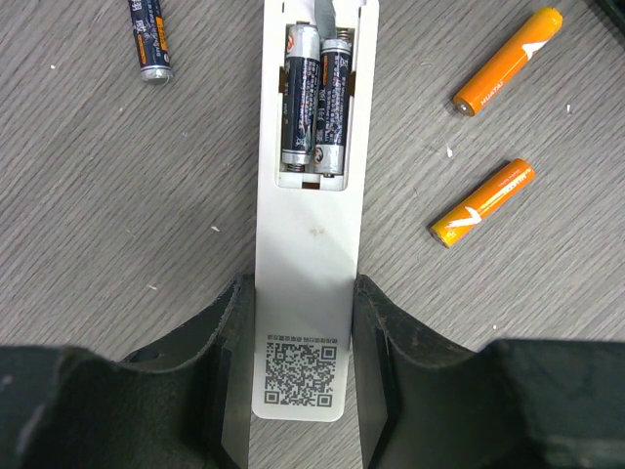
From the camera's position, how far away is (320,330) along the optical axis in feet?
0.434

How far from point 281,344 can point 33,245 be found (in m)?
0.101

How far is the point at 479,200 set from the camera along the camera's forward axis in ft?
0.469

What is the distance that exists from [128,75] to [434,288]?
0.141 meters

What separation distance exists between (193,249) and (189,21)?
0.081 metres

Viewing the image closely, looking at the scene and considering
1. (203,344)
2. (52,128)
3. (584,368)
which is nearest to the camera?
(584,368)

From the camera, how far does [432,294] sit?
15.8 cm

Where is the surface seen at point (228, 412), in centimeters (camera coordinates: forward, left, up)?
(8.5, 1.9, -3.9)

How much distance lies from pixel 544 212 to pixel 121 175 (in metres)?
0.166

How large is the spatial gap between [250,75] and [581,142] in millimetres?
131

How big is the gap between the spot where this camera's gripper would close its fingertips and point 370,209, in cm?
3.8

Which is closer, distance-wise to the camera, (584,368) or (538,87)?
(584,368)

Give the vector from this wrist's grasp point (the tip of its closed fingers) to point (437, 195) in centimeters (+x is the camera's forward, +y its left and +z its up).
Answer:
(0.1, -5.2, 3.4)

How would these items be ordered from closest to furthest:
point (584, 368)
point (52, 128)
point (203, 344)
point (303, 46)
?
point (584, 368)
point (203, 344)
point (303, 46)
point (52, 128)

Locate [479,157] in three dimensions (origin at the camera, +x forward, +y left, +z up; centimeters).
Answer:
(14.8, -6.4, 3.1)

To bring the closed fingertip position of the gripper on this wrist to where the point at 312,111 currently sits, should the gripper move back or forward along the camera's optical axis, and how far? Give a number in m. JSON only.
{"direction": "back", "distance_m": 0.029}

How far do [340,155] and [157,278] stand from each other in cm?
8.5

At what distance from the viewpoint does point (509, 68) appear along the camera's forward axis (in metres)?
0.133

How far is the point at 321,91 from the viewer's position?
0.392ft

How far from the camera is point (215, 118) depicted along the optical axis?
13.9 centimetres

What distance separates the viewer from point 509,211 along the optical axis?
0.153m

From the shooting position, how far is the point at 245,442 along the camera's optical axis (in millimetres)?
110

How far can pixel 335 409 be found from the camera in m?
0.137

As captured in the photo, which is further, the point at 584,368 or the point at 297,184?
the point at 297,184

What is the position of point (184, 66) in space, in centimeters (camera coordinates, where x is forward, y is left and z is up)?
(13.5, 4.6, 6.0)

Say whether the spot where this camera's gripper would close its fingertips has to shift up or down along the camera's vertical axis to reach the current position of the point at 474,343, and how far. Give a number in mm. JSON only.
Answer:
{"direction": "down", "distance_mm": 28}

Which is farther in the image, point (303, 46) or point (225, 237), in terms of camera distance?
point (225, 237)
